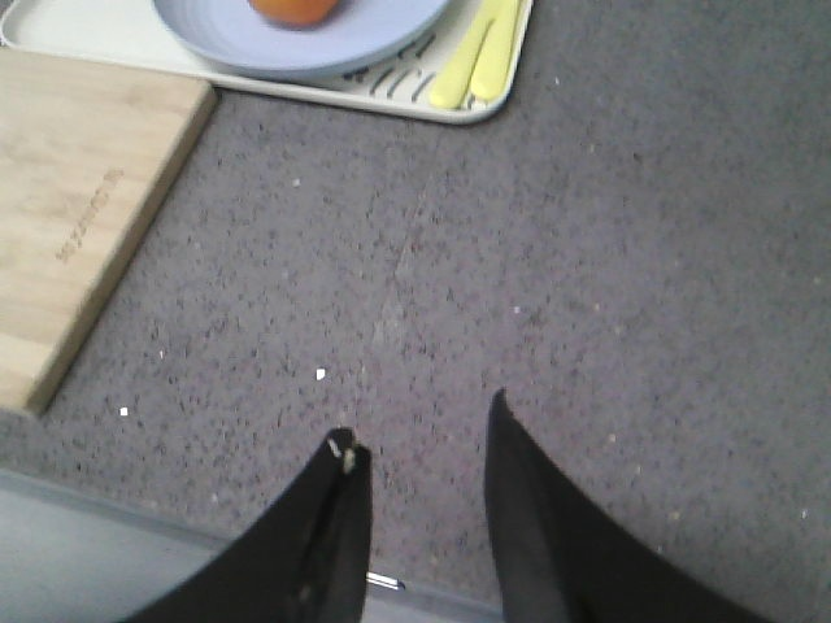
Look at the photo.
Input: what in-plane offset gets the end effector aligned with the yellow spoon at x=483, y=52 in the wrist cam view
[inches] Format: JSON Use signs: + is right and up.
Output: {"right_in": 1.7, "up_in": 2.9}
Input: remaining fingertip advance to the yellow spoon at x=483, y=52 (inches)? Format: JSON
Output: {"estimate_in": 14.4}
